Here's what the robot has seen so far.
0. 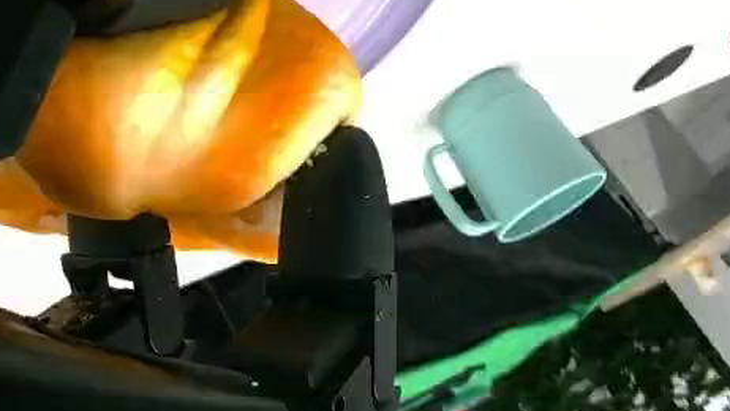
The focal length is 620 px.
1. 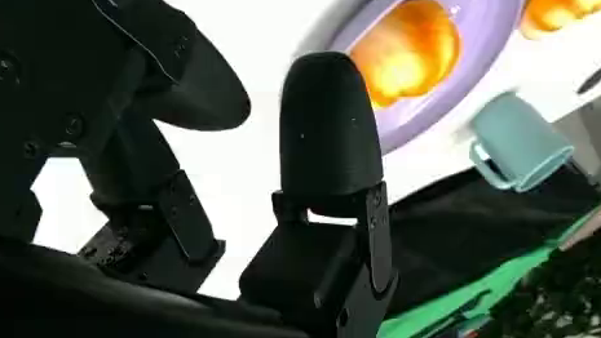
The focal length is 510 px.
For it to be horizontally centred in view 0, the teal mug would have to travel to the left.
